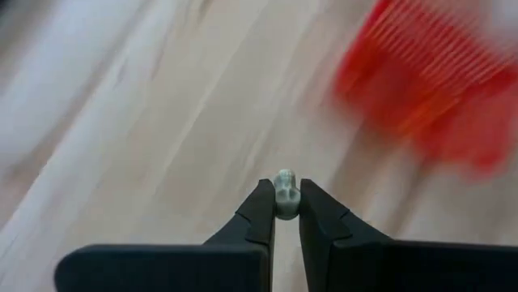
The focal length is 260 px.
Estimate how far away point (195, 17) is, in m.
0.241
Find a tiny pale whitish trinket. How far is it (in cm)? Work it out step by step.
Pixel: (285, 192)
Edge pixels: (284, 168), (289, 219)
Span in pixels = √((289 - 284)² + (219 - 168)²) = 51 px
True span ≈ 2.1 cm
Depth = focal length × true span / span in pixels = 260 × 2.1 / 51 = 10.7 cm
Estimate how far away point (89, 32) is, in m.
0.228
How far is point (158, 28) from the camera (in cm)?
23.6
